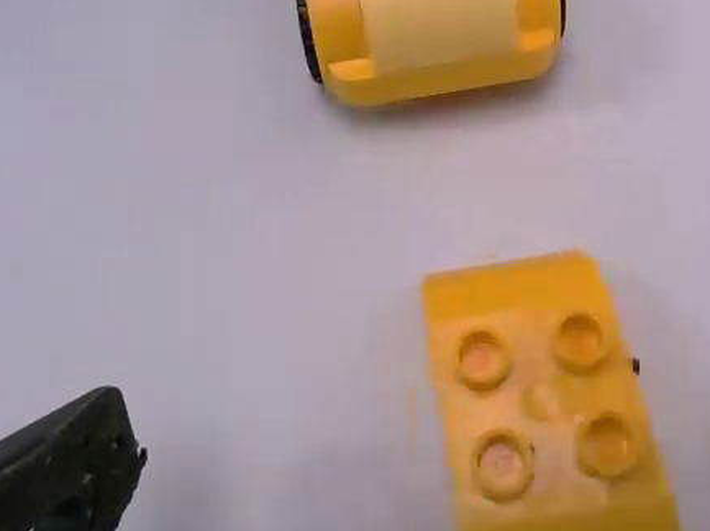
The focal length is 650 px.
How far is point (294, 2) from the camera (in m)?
0.181
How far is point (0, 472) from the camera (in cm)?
6.9
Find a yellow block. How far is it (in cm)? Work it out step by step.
Pixel: (561, 489)
Edge pixels: (448, 441), (645, 407)
Size in pixels = sqrt((645 - 448)^2 + (441 - 407)^2) = 200 px
True size ≈ 3.0 cm
Depth = focal length * true size / size in pixels = 650 * 3.0 / 200 = 9.8 cm
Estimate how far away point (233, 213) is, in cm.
14.4
